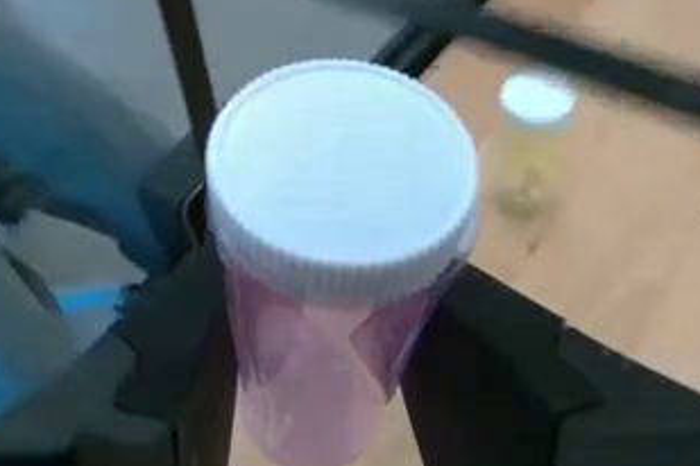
Tell me the width of the pink medicine bottle at pixel <340, 279> in the real world. [cm] Number only.
2.4
How far into the scene is the pink medicine bottle at pixel <340, 279>, counting from the camera in cm? Number only.
6.8
